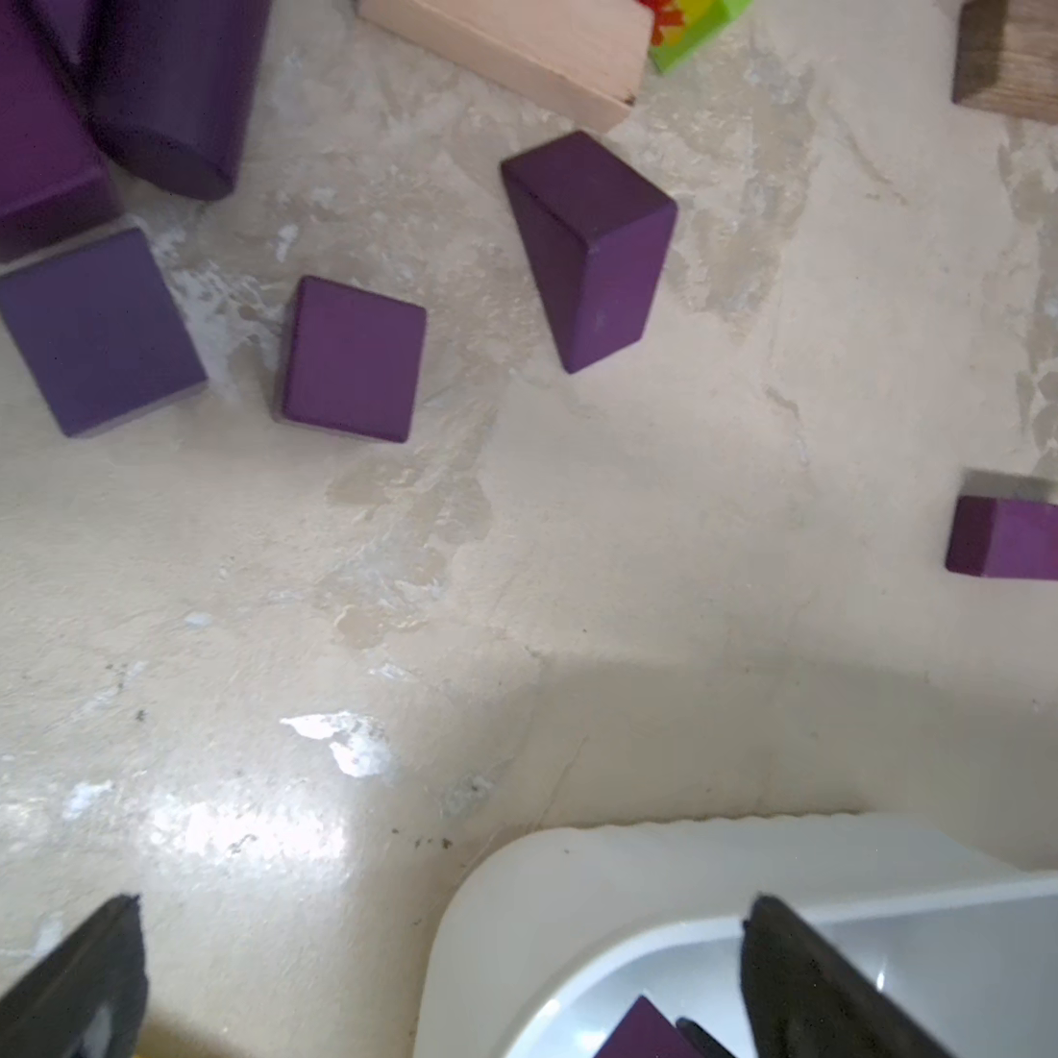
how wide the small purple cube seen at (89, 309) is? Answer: 30 mm
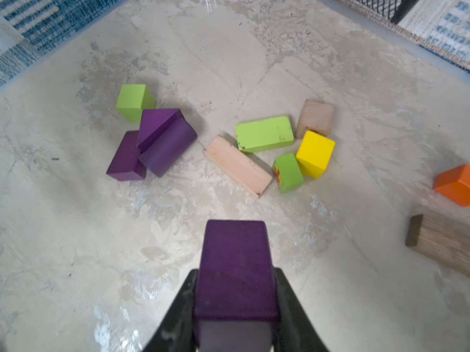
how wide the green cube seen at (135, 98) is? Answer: 40 mm
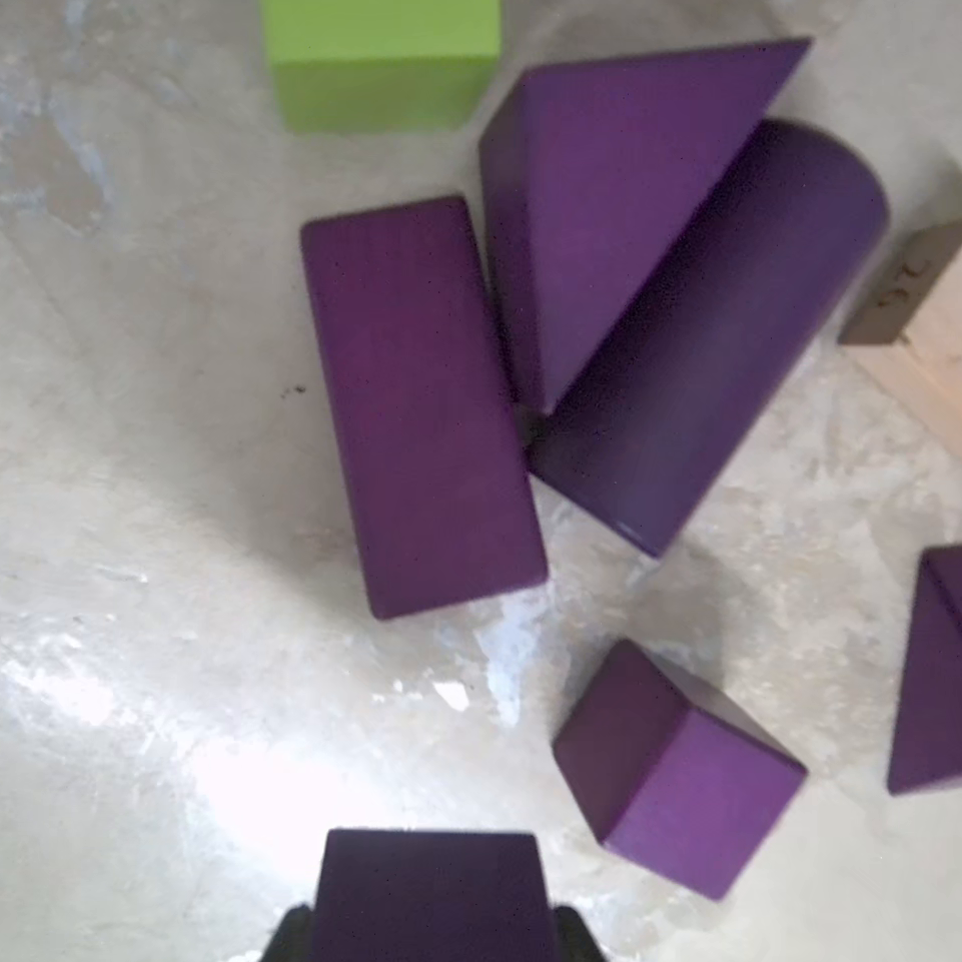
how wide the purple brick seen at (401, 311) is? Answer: 28 mm
